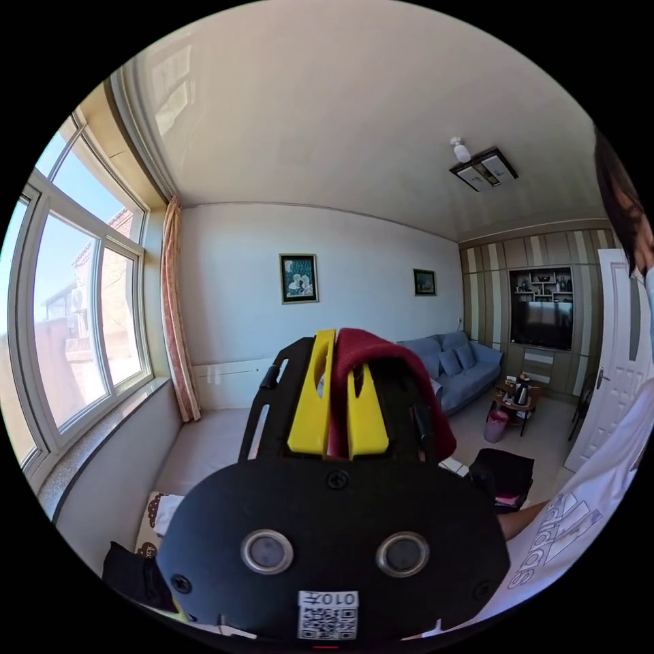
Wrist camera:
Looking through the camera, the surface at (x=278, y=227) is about 224.4 centimetres away.
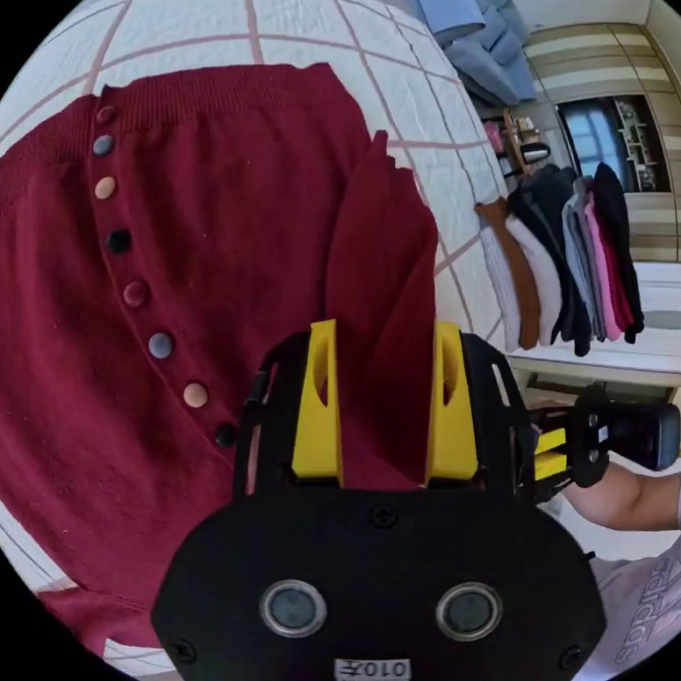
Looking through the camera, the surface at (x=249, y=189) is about 17.0 centimetres away.
